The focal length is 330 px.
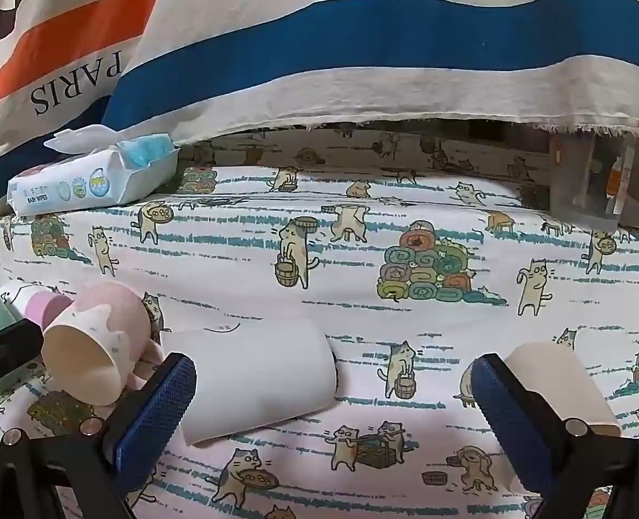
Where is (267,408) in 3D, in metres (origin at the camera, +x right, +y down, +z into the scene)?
(-0.036, 0.100, 0.206)

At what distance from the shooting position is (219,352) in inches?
7.77

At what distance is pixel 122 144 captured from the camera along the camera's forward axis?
272 mm

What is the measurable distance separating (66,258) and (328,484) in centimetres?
34.1

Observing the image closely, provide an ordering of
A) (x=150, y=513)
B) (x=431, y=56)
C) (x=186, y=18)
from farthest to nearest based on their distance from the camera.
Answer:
(x=186, y=18) > (x=431, y=56) > (x=150, y=513)

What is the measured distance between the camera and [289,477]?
7.11 inches

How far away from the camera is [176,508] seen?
0.145 m

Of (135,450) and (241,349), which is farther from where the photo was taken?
(241,349)

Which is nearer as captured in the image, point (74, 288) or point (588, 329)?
point (588, 329)

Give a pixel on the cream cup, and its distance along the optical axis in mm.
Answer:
(562, 381), 166 mm

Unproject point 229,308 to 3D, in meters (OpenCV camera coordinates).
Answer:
(-0.077, 0.042, 0.276)

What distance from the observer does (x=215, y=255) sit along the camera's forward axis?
0.261 m

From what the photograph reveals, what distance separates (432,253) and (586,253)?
147 millimetres

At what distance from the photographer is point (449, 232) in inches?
9.10

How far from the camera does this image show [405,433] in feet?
0.708

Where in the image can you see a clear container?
(589, 186)

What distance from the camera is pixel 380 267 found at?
24.5 cm

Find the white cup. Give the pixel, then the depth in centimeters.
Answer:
(259, 376), 20.1 centimeters

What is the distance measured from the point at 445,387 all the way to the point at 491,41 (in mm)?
303

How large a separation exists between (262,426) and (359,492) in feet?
0.279
